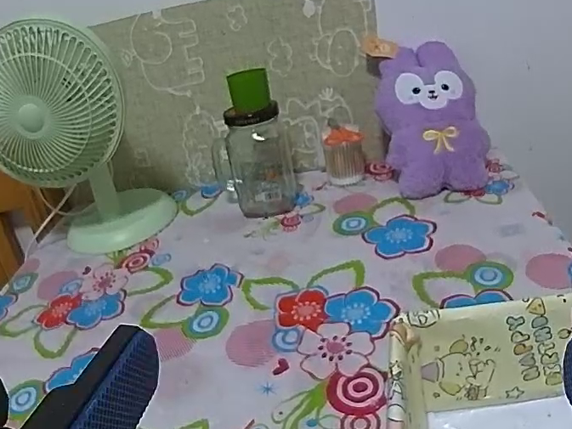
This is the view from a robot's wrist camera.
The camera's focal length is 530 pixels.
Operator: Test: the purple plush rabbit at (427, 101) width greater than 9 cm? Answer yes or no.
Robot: yes
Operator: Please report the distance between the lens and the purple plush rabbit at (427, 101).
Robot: 0.670 m
